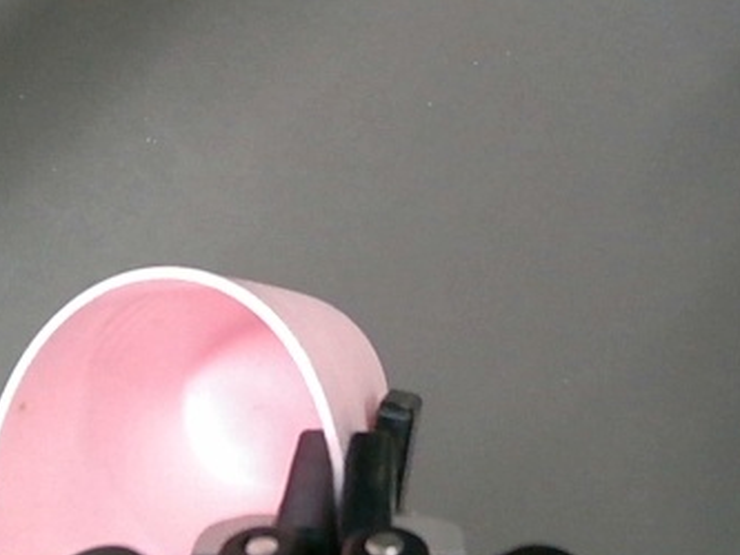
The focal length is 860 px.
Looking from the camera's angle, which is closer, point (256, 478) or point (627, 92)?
point (256, 478)

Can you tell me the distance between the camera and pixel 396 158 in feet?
2.006

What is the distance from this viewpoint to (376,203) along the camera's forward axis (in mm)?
622

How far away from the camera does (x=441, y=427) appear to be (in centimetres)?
65.9

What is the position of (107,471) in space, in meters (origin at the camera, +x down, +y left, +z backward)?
(0.043, 0.058, -0.196)

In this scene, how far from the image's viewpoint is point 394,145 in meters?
0.609

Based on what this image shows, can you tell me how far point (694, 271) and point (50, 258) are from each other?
48.1cm

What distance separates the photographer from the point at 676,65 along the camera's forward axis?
56.5cm

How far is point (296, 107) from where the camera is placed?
24.11 inches

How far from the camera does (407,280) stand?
2.079 feet

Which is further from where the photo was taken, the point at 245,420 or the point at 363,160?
the point at 363,160

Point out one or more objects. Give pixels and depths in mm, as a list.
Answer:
- cup (145, 414): 208 mm

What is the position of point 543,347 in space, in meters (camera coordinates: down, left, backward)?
(0.050, -0.126, -0.631)

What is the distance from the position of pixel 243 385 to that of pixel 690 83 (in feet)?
1.486

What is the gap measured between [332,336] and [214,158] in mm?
474

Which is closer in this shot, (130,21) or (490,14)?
(490,14)

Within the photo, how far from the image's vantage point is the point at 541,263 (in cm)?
61.5

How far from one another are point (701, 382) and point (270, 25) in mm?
400
